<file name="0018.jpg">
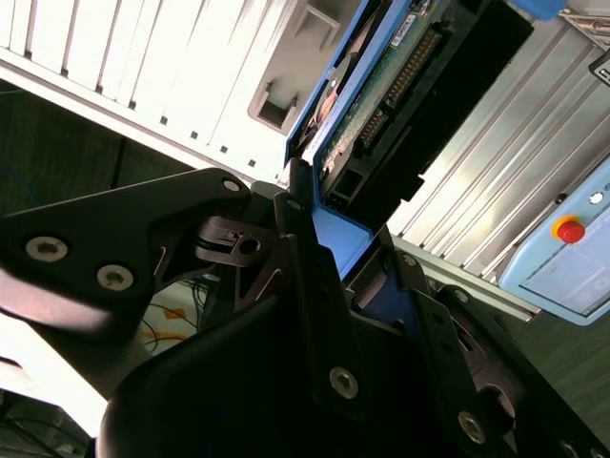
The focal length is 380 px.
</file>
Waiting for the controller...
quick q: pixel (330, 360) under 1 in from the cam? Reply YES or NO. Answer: NO.
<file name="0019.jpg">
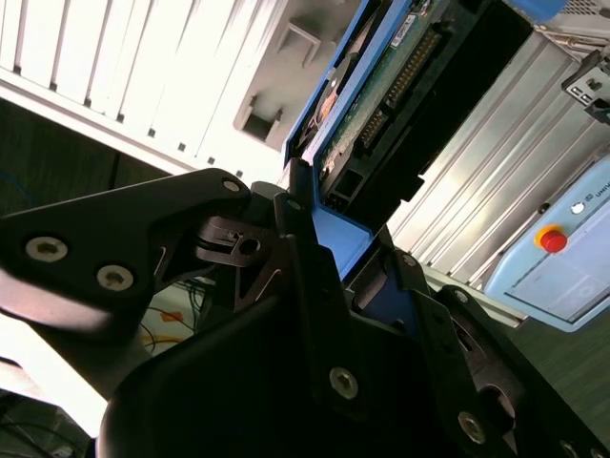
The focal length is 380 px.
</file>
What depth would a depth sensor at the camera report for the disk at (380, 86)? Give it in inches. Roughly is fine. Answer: 5 in.
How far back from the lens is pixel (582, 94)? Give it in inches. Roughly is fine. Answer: 13 in.
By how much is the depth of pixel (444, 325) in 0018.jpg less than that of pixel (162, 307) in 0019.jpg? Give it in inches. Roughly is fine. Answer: 56 in.
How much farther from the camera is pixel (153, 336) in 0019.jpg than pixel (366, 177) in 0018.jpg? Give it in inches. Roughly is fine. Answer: 58 in.
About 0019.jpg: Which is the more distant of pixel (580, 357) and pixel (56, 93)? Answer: Pixel (580, 357).
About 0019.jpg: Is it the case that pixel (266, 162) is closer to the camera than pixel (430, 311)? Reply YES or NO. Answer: NO.
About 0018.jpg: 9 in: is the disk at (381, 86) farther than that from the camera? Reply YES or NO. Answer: NO.
